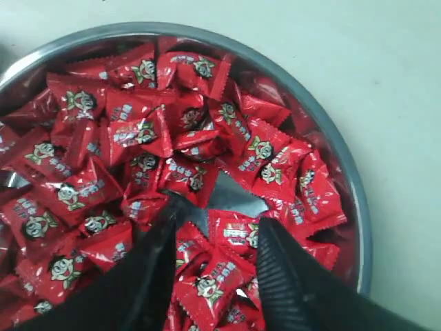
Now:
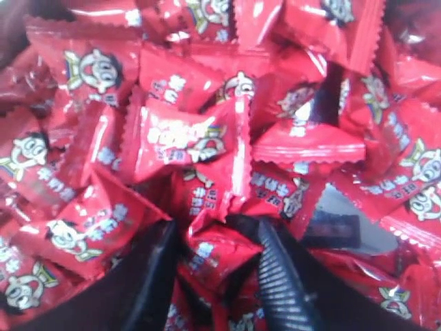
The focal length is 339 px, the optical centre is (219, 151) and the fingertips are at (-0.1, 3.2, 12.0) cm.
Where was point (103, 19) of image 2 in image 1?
[87, 75]
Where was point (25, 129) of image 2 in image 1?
[41, 139]
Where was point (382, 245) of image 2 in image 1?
[261, 208]
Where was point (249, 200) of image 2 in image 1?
[169, 179]
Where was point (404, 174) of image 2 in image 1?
[252, 155]
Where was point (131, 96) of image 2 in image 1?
[101, 116]
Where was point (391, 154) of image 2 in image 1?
[241, 143]
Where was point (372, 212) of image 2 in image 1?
[244, 183]
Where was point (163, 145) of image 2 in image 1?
[122, 139]
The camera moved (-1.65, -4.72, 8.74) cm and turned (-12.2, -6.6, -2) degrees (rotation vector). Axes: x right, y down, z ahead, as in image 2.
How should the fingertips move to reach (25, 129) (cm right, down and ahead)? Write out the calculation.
Match in image 1: (41, 139)
Lens distortion: small
Corrected for the turn = (41, 139) rotated by (12.2, 6.6, 2) degrees = (85, 62)
Parallax in y = 62 - 129 = -67 px
Pixels from centre = 62 - 151 = -89 px
Depth = (focal length * move down - pixels from centre * move ahead) / parallax = (339 * (-4.72) - (-89) * 8.74) / (-67) = (-1600.08 - (-777.86)) / (-67) = -822.22 / (-67) = 12.3 cm
Right of the camera = (x - centre x) * depth / focal length = (25 - 219) * 12.3 / 339 = -7.0 cm
Down from the camera = (y - centre y) * depth / focal length = (129 - 151) * 12.3 / 339 = -0.8 cm
From the fingertips = (right, down, depth) - fingertips = (-7.0, -0.8, 12.3) - (-0.1, 3.2, 12.0) = (-6.9, -4.0, 0.3) cm
Would the fingertips close on that exact spot? no
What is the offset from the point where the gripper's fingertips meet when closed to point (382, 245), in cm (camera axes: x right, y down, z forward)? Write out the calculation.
Match in image 1: (261, 208)
Lens distortion: small
Corrected for the turn = (261, 208) rotated by (12.2, 6.6, 2) degrees = (300, 138)
Parallax in y = 138 - 245 = -107 px
Pixels from centre = 138 - 151 = -13 px
Depth = (focal length * move down - pixels from centre * move ahead) / parallax = (339 * (-4.72) - (-13) * 8.74) / (-107) = (-1600.08 - (-113.62)) / (-107) = -1486.46 / (-107) = 13.9 cm
Right of the camera = (x - centre x) * depth / focal length = (382 - 219) * 13.9 / 339 = 6.7 cm
Down from the camera = (y - centre y) * depth / focal length = (245 - 151) * 13.9 / 339 = 3.9 cm
From the fingertips = (right, down, depth) - fingertips = (6.7, 3.9, 13.9) - (-0.1, 3.2, 12.0) = (6.8, 0.7, 1.9) cm
Would the fingertips close on that exact spot? no
